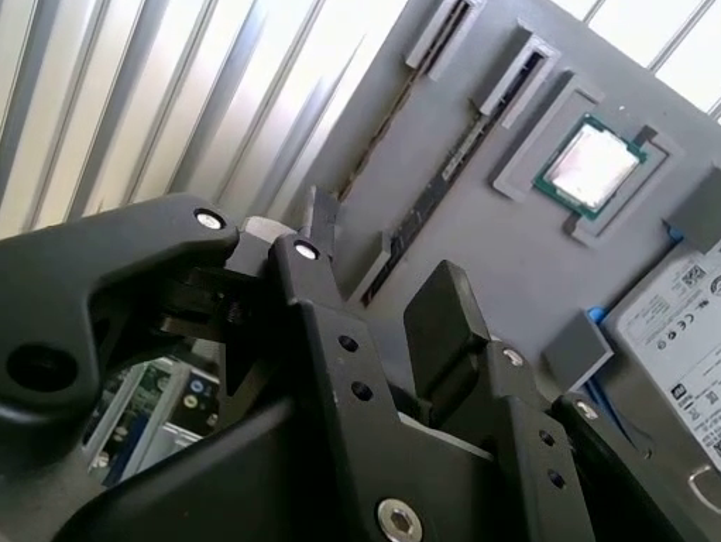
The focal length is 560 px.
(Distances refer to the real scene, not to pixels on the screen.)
How far is it from the spot at (648, 134) over to the spot at (330, 380)?
Approximately 22.8 cm.
For this photo, is the spot at (428, 363) or the spot at (648, 134) closer to the camera?
The spot at (428, 363).
The spot at (329, 11) or the spot at (493, 230), farther from camera?
The spot at (493, 230).
distance from camera to the spot at (330, 380)?
Approximately 7.8 cm.
